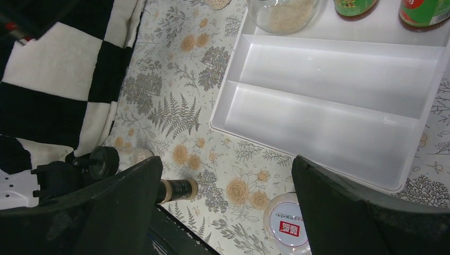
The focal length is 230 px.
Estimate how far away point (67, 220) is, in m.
0.06
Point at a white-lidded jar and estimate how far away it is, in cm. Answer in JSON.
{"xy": [285, 229], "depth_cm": 23.8}
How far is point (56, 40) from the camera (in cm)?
47.3
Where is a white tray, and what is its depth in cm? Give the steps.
Location: (328, 90)
Edge pixels: (236, 41), (429, 109)
Span in the image = √((429 − 236)² + (109 − 41)²) = 205 px
Actual span ≈ 27.1 cm
Distance = focal length × actual span / span in the image = 230 × 27.1 / 205 = 30.4 cm
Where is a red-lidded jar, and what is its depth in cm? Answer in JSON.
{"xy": [424, 14], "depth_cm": 24.5}
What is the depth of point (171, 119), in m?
0.49
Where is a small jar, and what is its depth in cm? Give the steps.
Location: (280, 16)
Edge pixels: (251, 17), (312, 17)
Span in the image = 312 − 251 = 61 px
Actual span ≈ 8.9 cm
Distance = focal length × actual span / span in the image = 230 × 8.9 / 61 = 33.6 cm
